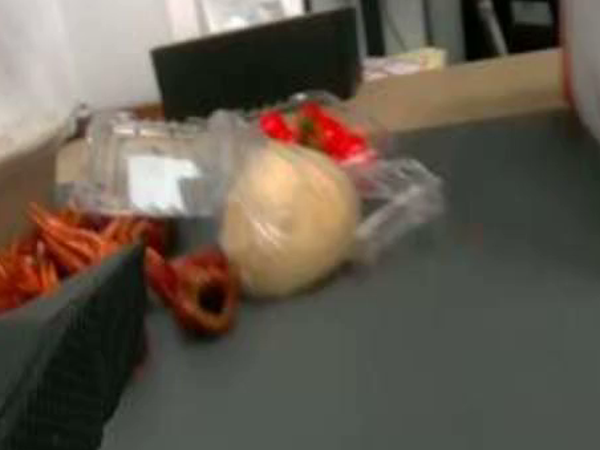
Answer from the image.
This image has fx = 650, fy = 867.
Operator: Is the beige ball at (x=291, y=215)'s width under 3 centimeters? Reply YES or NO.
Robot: NO
